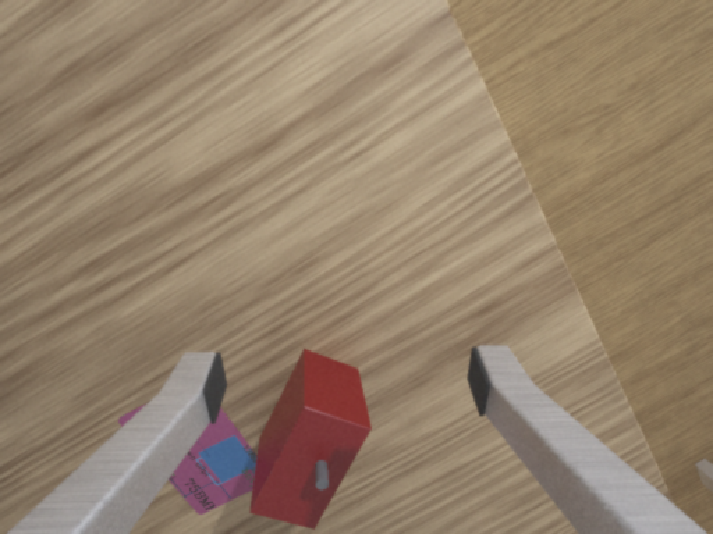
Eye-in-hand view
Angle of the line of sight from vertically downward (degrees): 20
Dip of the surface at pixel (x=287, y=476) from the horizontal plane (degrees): 0
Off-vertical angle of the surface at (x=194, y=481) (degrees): 90
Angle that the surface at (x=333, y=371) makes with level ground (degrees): 90
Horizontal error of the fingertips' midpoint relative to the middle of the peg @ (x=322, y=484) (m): 0.09
